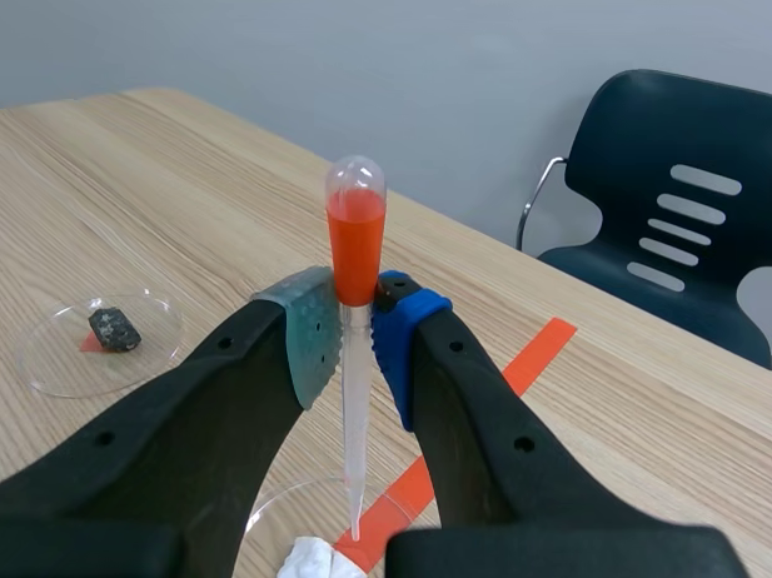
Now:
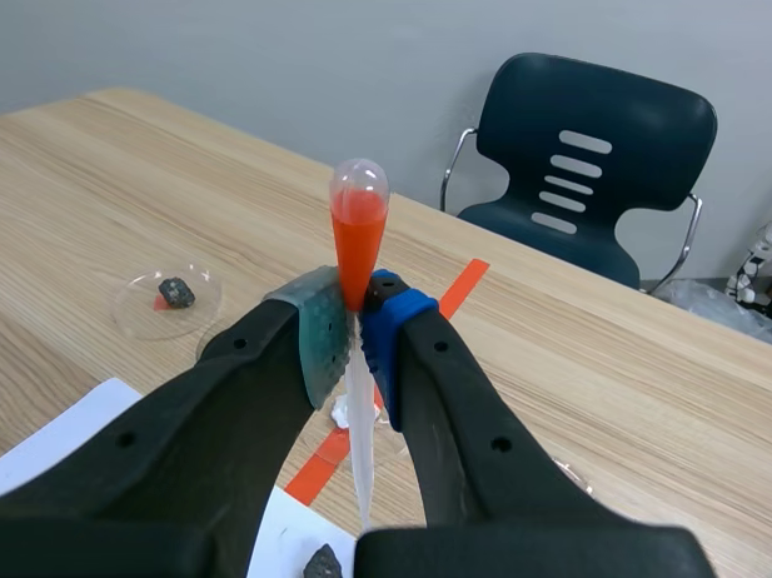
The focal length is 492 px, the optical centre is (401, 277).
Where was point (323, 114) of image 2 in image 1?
[390, 134]
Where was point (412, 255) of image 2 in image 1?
[463, 305]
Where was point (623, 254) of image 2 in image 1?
[747, 322]
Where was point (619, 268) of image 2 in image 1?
[741, 339]
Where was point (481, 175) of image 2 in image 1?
[568, 213]
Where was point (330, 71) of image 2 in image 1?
[401, 86]
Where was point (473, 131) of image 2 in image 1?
[562, 161]
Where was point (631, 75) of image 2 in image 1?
out of view
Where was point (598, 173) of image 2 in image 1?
[720, 219]
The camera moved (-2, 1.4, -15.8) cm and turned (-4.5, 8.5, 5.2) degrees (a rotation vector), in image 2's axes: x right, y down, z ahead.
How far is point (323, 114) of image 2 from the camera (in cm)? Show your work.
Same point in image 1: (390, 134)
Lens distortion: small
Without the rotation = (390, 134) rotated by (4.5, -8.5, -5.2) degrees = (300, 93)
Shift in x = 300 − 323 = -23 px
Pixels from centre = 300 − 401 = -101 px
Depth = (focal length × move right − pixels from centre × move ahead) ÷ shift = (492 × (-2) − (-101) × (-15.8)) ÷ (-23) = (-984 − 1595.8) ÷ (-23) = -2579.8 ÷ (-23) = 112.2 cm
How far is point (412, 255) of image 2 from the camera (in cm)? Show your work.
Same point in image 1: (463, 305)
Lens distortion: small
Without the rotation = (463, 305) rotated by (4.5, -8.5, -5.2) degrees = (390, 264)
Shift in x = 390 − 412 = -22 px
Pixels from centre = 390 − 401 = -11 px
Depth = (focal length × move right − pixels from centre × move ahead) ÷ shift = (492 × (-2) − (-11) × (-15.8)) ÷ (-22) = (-984 − 173.8) ÷ (-22) = -1157.8 ÷ (-22) = 52.6 cm
